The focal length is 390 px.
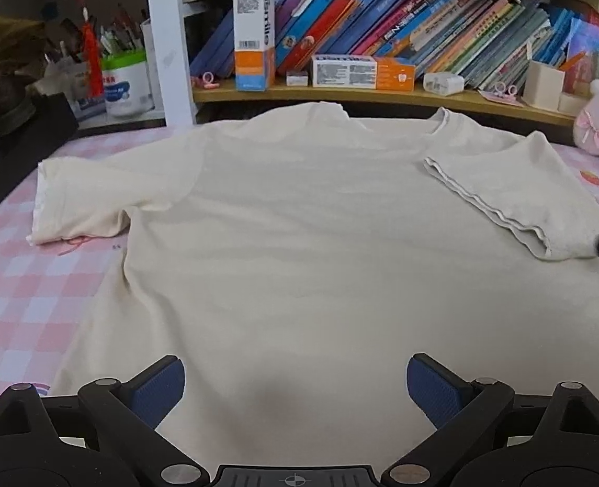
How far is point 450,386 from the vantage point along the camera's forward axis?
0.333 ft

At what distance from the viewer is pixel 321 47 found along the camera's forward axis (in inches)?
20.76

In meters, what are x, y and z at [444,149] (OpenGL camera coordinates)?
(0.174, 0.114, -0.438)

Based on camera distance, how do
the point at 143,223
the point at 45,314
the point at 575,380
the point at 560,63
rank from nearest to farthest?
the point at 575,380
the point at 45,314
the point at 143,223
the point at 560,63

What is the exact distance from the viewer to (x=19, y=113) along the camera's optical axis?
0.412 metres

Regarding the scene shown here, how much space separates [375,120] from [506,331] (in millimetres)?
326

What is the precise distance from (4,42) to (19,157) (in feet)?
0.600

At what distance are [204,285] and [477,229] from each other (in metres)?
0.227

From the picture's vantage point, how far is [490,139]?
1.543 ft

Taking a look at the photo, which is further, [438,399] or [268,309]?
[268,309]

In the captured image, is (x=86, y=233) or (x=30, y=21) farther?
(x=30, y=21)

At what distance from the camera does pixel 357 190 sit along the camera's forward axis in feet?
1.175

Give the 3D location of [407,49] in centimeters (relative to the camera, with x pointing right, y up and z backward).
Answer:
(16.5, 29.9, -53.2)

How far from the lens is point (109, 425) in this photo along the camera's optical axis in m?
0.070

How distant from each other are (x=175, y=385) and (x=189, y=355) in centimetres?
9.4

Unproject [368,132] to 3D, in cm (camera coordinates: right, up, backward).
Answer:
(8.1, 13.2, -44.9)

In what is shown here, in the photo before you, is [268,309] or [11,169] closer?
[268,309]

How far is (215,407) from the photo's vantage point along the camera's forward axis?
0.609 ft

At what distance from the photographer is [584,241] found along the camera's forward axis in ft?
0.964

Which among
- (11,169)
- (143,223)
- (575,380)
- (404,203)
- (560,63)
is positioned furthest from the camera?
(560,63)

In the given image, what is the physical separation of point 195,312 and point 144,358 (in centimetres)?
4.6

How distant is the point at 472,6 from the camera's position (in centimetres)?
48.5

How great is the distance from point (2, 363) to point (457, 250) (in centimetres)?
34.4
